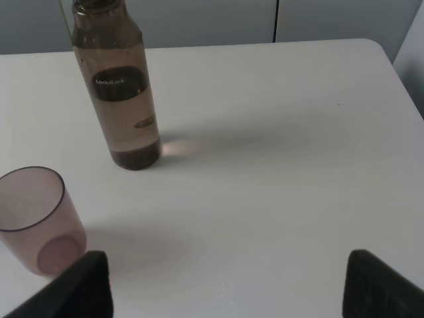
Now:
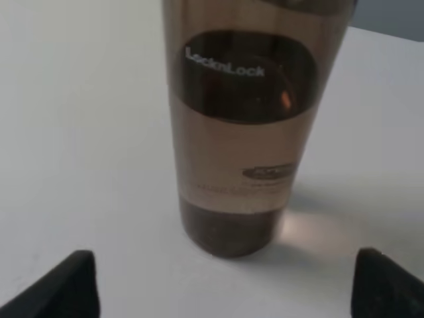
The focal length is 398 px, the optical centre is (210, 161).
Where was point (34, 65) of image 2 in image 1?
out of view
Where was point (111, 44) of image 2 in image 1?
[29, 96]
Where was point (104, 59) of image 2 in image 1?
[29, 106]
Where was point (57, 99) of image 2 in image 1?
[13, 135]
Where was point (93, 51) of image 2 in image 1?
[20, 104]
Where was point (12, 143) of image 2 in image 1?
[0, 163]
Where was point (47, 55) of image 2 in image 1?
out of view
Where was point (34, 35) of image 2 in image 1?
out of view
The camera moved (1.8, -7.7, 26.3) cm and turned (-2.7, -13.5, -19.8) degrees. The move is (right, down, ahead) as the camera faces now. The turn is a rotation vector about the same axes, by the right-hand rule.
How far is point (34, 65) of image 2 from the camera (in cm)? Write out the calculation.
Match in image 1: out of view, so can't triangulate
Depth ≈ 33.9 cm
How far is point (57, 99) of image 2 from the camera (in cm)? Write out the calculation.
Match in image 1: (13, 135)
Lens distortion: small
Without the rotation = (13, 135) rotated by (2.7, 13.5, 19.8) degrees = (138, 74)
Disparity in x = 138 - 57 = 81 px
Pixels from centre = 138 - 210 = -72 px
Depth = (focal length * move right - pixels from centre * move ahead) / disparity = (398 * 1.8 - (-72) * 26.3) / 81 = (716.4 - (-1893.6)) / 81 = 2610 / 81 = 32.2 cm
